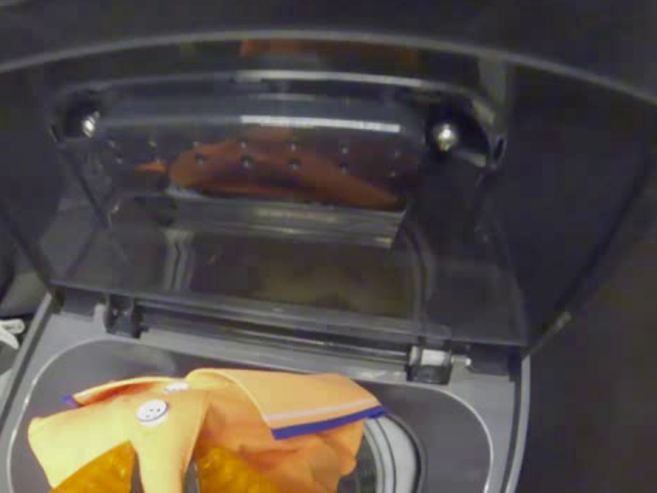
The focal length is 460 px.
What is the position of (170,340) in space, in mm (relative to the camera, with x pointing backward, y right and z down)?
(-273, -98, 69)

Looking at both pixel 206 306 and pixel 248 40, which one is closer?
pixel 248 40

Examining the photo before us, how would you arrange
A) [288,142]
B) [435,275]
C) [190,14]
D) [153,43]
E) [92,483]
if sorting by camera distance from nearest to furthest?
[92,483] → [153,43] → [288,142] → [435,275] → [190,14]

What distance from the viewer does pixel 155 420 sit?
0.126 m

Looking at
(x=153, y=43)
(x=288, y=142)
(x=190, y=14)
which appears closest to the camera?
(x=153, y=43)

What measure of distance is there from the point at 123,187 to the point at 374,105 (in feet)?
0.421

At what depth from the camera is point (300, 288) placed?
9.98 inches

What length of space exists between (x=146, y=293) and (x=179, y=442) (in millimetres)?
169

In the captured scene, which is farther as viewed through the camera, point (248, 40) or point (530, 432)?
point (530, 432)

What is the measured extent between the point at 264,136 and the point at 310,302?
0.120 meters

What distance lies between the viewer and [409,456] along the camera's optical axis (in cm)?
27.8

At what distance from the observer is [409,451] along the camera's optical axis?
0.280 meters

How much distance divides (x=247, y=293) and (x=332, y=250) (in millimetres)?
64

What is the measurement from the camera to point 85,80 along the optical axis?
0.154 m

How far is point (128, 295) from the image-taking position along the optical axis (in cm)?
27.0

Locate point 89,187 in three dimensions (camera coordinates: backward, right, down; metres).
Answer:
(-0.207, -0.119, -0.036)

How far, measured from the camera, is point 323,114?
16.9 cm

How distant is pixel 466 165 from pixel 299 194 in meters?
0.077

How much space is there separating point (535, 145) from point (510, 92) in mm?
31

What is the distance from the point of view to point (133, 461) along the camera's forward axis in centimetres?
11.2

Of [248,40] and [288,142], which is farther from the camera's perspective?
[288,142]

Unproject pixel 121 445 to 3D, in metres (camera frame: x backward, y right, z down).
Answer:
(-0.117, -0.059, 0.072)

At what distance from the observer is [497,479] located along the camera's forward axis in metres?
0.230
